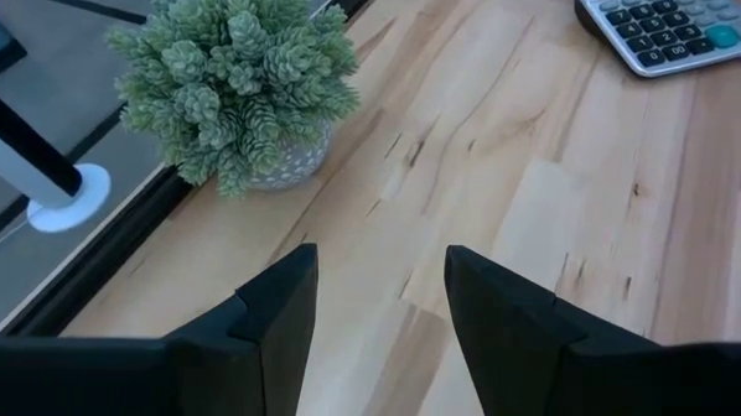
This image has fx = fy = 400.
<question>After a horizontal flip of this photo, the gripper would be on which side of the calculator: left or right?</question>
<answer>right</answer>
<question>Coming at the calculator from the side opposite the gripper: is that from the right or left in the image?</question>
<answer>right</answer>
